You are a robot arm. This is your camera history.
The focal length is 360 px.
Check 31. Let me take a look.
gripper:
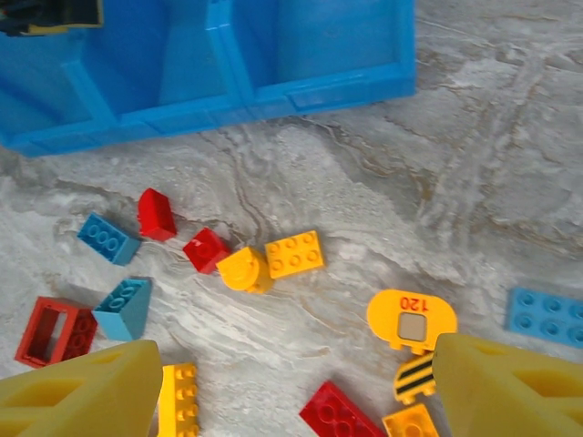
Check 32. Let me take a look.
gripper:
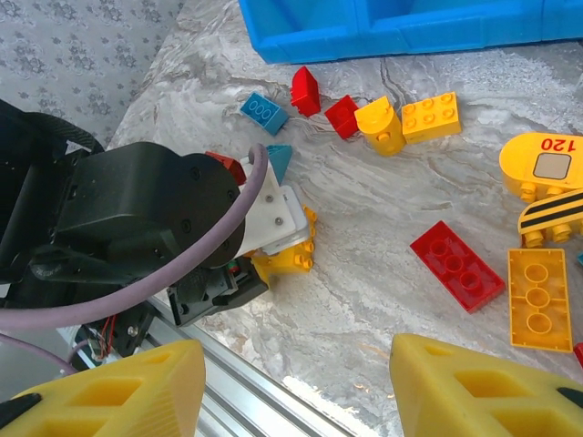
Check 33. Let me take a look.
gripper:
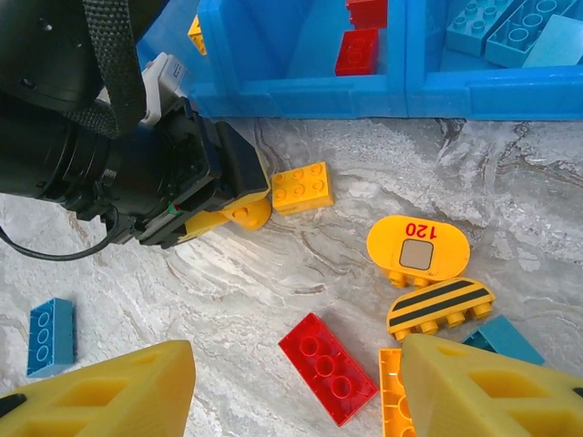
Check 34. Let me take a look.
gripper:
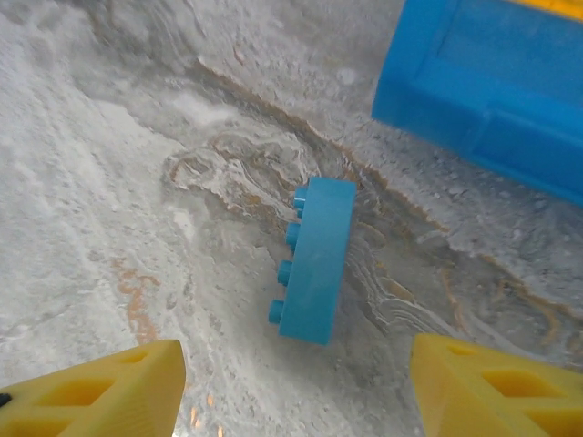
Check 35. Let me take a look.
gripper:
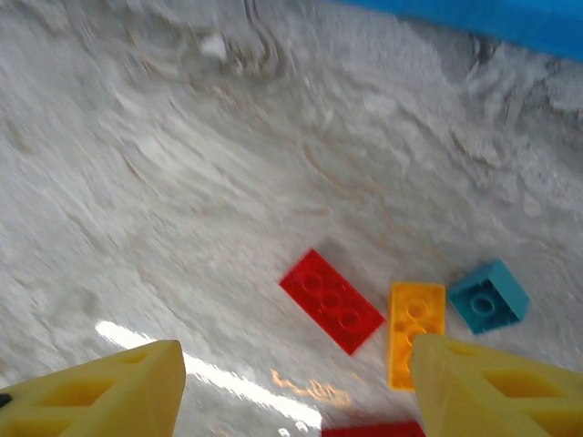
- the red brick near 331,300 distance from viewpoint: 22.2 cm.
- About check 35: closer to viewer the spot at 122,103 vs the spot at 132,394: The spot at 132,394.
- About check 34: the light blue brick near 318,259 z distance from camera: 13.6 cm.
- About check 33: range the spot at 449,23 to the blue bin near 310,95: 14.3 cm.
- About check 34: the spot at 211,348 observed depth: 16.1 cm.
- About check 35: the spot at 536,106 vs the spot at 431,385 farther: The spot at 536,106.
